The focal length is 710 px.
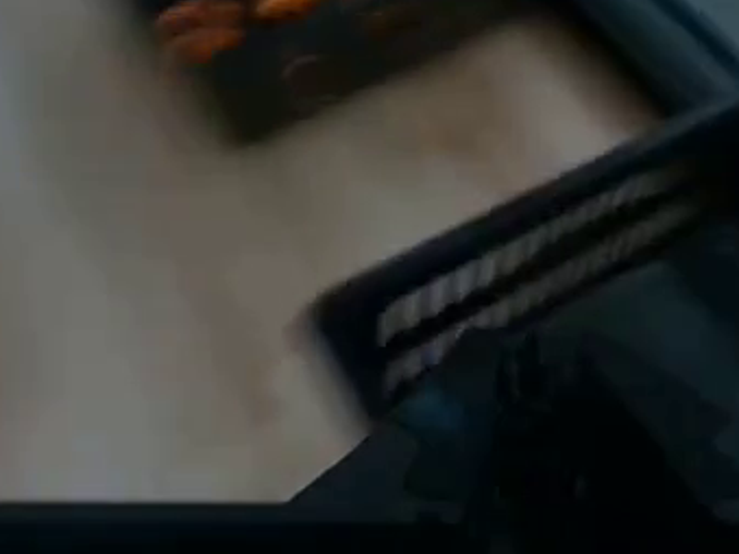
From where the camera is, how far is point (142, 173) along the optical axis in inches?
8.98

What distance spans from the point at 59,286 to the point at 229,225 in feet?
0.159

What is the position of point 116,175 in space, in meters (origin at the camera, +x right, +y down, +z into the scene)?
(-0.076, -0.031, 0.228)

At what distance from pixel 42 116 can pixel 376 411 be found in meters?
0.165

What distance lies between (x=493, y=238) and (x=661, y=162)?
0.054 m

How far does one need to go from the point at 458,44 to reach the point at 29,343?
0.161 meters

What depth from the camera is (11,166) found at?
0.229 metres

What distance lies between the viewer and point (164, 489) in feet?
0.601

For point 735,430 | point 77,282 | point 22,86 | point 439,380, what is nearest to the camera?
point 439,380

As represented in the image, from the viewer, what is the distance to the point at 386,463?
0.217ft

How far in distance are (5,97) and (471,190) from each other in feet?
0.504

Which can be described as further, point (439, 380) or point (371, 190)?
point (371, 190)

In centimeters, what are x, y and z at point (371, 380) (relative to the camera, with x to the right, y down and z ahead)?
(0.1, 2.0, 14.4)

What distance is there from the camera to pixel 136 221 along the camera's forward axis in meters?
0.220

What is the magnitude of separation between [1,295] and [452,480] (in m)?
0.181

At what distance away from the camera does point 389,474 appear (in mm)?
64

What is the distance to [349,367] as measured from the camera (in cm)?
14.0

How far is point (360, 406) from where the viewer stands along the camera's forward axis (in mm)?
136

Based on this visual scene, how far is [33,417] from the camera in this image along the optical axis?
192 millimetres

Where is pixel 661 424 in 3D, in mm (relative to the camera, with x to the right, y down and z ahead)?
(30, 15, 70)

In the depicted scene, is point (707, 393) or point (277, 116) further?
point (277, 116)

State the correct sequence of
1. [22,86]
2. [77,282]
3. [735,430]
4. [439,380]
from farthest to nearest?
1. [22,86]
2. [77,282]
3. [735,430]
4. [439,380]
